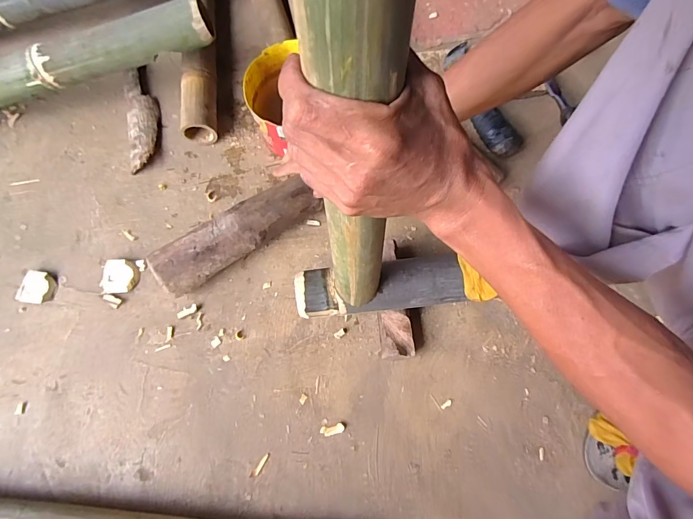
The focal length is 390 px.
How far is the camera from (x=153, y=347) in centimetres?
55.5

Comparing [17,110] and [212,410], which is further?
[17,110]

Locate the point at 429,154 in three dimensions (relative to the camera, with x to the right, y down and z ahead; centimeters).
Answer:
(4.5, -5.7, 21.1)

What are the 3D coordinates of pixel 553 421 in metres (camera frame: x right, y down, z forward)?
(0.279, 0.218, 0.525)

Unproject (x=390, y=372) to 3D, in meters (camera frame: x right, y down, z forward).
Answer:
(0.062, 0.157, 0.545)

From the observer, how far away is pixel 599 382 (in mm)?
228

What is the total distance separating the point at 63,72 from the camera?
1.906 ft

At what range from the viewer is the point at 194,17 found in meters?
0.543

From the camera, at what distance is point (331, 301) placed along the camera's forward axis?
49.0 centimetres

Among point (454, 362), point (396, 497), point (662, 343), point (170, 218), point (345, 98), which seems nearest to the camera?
point (345, 98)

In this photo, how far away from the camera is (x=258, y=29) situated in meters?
0.683

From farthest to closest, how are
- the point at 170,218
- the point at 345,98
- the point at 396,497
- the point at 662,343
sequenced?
the point at 170,218
the point at 396,497
the point at 662,343
the point at 345,98

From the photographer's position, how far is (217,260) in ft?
1.787

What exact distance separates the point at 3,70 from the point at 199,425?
1.935 ft

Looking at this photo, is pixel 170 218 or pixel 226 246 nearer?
pixel 226 246

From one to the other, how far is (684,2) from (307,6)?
0.502 ft

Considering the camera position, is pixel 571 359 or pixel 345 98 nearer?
pixel 345 98

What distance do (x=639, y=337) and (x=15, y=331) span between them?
72.6 centimetres

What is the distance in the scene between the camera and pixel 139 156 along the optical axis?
628mm

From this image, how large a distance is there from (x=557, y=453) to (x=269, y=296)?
44.5 centimetres

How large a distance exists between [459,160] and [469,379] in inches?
16.00

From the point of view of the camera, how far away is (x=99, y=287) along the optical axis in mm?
578

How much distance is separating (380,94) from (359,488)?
1.595 feet
